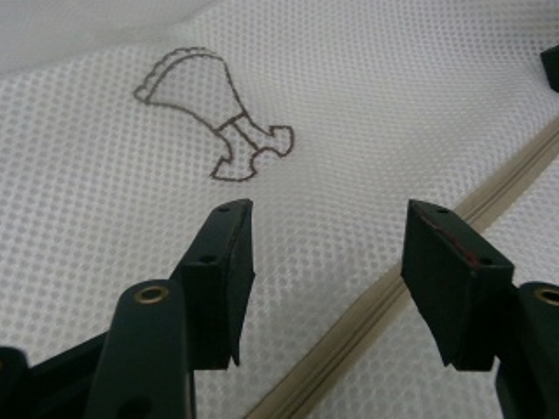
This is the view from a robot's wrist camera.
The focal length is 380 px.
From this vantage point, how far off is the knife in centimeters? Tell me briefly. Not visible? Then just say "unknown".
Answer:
unknown
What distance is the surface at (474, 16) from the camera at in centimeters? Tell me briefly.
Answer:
The surface at (474, 16) has a depth from the camera of 22.4cm.
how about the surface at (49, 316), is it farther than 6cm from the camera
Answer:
Yes.
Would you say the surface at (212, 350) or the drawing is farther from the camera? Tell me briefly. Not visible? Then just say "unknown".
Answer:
As for the surface at (212, 350) and the drawing, the farther away is the drawing.
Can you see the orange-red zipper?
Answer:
No.
